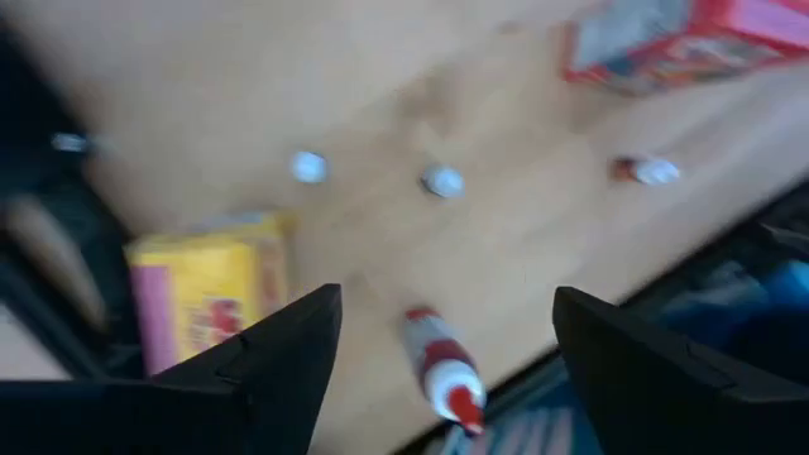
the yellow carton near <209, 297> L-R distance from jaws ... left: 9 cm
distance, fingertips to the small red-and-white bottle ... 12 cm
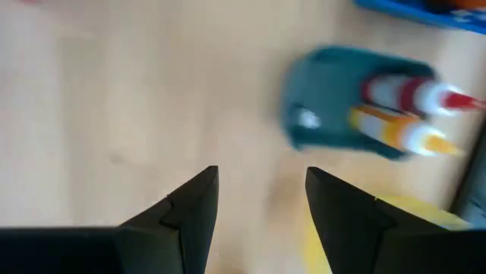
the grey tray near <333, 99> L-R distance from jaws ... right: 10 cm
